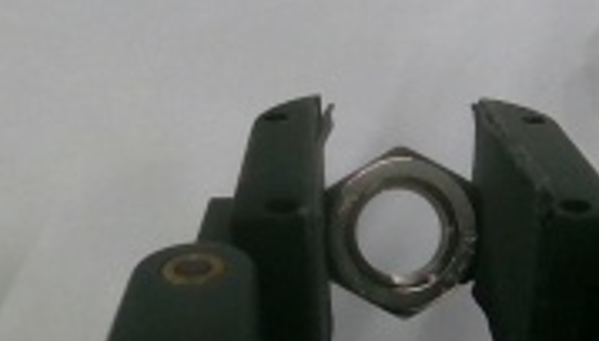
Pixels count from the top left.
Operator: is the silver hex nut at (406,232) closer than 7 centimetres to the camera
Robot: no
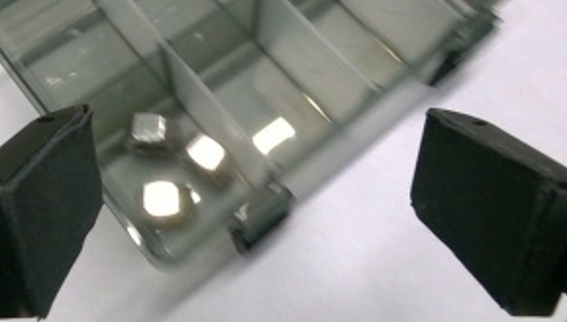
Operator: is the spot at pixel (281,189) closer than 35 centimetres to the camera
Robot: yes
